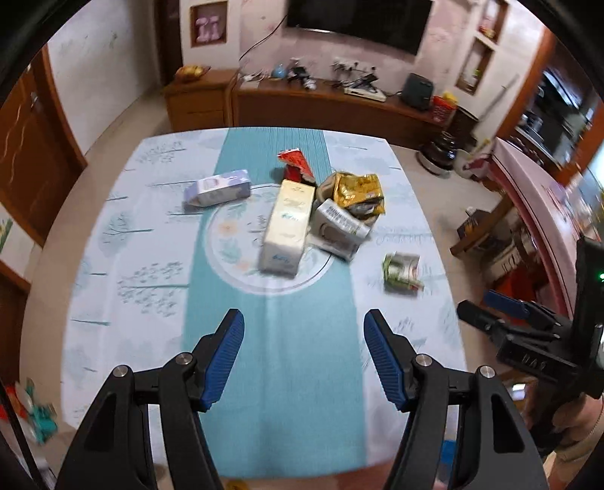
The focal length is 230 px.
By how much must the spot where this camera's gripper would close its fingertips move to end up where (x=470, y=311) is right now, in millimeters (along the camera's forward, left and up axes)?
(23, -143, -12)

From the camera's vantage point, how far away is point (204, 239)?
0.327m

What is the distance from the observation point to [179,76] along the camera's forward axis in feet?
3.369

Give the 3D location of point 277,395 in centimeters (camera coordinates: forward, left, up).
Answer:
(23.6, 2.8, -16.3)

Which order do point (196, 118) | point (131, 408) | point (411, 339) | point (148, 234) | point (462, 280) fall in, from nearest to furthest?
point (131, 408) < point (411, 339) < point (148, 234) < point (462, 280) < point (196, 118)

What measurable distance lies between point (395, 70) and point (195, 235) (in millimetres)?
2118

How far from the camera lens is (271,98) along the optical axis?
134.0 centimetres

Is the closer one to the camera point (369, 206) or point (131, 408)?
point (131, 408)

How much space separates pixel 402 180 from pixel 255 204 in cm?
31.4

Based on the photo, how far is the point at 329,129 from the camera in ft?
5.226

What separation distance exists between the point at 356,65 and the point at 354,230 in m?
1.916

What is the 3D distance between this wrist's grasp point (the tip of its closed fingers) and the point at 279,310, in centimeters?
16.4

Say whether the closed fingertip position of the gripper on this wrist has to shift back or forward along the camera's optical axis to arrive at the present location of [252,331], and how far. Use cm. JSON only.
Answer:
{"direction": "forward", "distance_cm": 14.1}

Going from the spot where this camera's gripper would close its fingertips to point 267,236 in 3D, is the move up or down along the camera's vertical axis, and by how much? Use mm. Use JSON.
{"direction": "up", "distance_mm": 59}

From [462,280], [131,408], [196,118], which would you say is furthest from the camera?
[196,118]

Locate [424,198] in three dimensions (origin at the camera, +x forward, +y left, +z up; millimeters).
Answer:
(1433, -860, 397)

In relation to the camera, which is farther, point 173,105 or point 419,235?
point 173,105

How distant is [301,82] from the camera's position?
1407 millimetres

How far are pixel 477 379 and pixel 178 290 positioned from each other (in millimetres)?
324

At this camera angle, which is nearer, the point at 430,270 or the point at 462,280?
the point at 430,270

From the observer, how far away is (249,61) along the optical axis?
1.334 m

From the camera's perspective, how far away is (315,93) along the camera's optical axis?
1.330 metres

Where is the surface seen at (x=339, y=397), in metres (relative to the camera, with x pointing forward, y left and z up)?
(0.241, -0.046, -0.172)

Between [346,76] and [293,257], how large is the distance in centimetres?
193.3

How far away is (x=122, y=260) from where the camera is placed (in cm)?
29.1

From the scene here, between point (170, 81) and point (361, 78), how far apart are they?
2652 mm

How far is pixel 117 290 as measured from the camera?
26.6 centimetres
